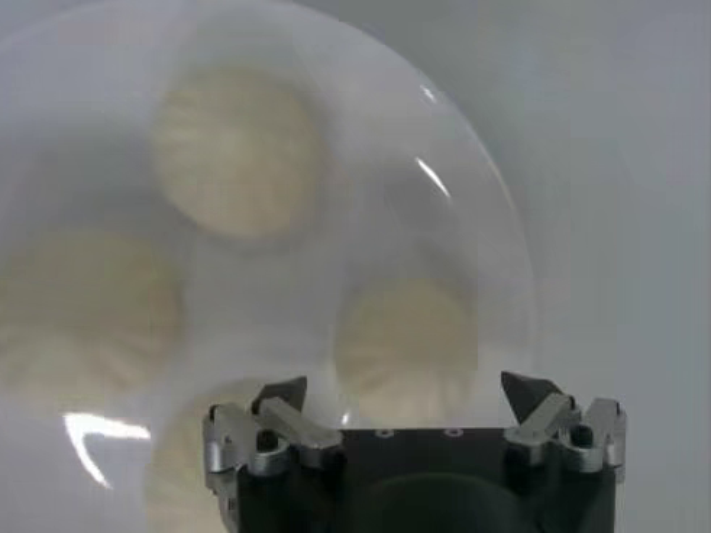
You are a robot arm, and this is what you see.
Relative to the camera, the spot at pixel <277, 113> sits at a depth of 24.0 centimeters.
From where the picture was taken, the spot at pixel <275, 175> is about 24.5 centimeters away.
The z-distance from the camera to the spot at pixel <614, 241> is 27.9 centimeters.
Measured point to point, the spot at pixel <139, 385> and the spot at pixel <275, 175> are 12.2 centimeters apart.
